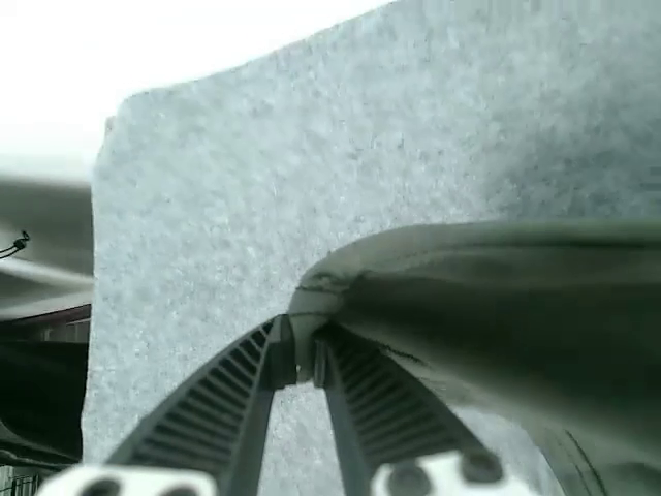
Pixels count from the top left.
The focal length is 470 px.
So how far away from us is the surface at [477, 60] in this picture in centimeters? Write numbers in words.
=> Thirty-three centimetres.
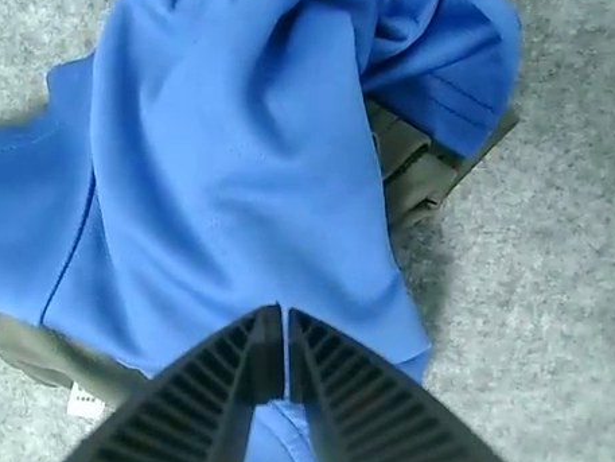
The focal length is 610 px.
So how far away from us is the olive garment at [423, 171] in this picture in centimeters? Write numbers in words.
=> Twenty centimetres.
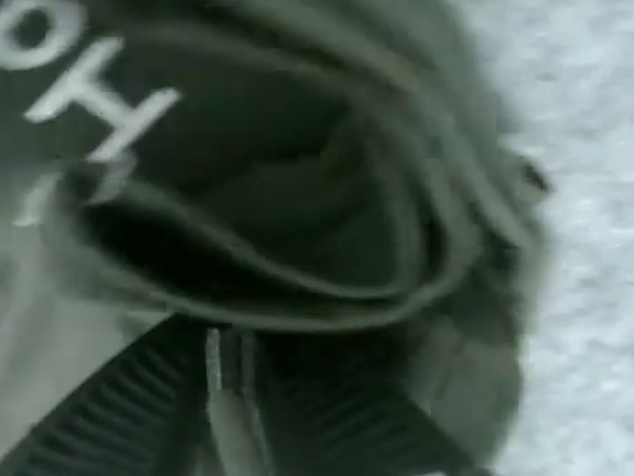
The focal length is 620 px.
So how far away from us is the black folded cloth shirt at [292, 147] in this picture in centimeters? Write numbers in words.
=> Twelve centimetres.
